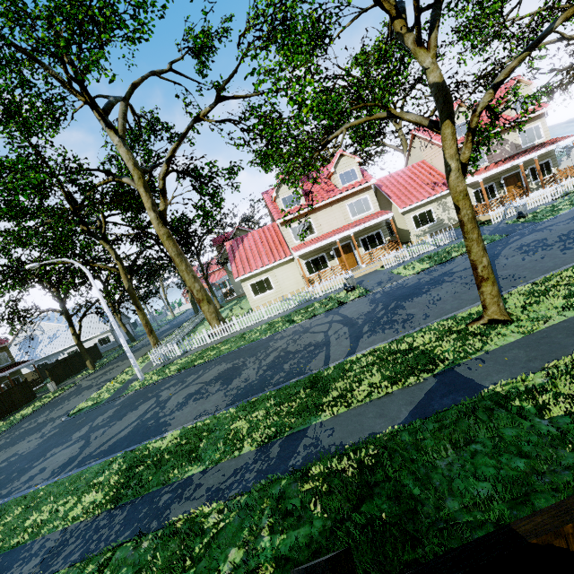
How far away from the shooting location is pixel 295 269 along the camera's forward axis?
2467 centimetres

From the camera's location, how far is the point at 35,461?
1227cm

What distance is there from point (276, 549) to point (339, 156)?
78.3 feet

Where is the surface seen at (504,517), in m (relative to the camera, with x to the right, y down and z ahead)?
(2.63, 2.79, 3.46)

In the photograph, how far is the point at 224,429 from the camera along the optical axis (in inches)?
333

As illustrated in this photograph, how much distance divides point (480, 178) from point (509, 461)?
2350 centimetres

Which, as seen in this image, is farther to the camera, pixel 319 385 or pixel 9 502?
pixel 9 502

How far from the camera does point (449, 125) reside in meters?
7.06

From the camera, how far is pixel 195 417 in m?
10.2

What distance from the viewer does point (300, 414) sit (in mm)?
7520

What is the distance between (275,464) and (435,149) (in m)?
27.9

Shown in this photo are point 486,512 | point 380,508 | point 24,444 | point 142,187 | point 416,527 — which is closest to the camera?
point 486,512

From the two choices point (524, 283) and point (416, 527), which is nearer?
point (416, 527)

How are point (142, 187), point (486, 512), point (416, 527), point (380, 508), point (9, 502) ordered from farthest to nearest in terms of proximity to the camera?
point (142, 187) > point (9, 502) > point (380, 508) > point (416, 527) > point (486, 512)

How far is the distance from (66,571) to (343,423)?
20.1 ft

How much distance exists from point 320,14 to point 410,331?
1093 cm

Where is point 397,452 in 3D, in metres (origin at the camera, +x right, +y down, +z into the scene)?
(1.98, 2.96, 5.13)

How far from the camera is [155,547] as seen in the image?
5.27 meters

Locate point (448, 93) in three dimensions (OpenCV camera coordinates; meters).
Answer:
(3.94, -4.70, 6.98)

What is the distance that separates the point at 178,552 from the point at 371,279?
17118 millimetres

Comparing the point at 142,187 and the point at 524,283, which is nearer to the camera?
the point at 524,283

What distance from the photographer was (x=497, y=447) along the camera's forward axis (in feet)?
14.5

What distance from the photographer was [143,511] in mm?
6336
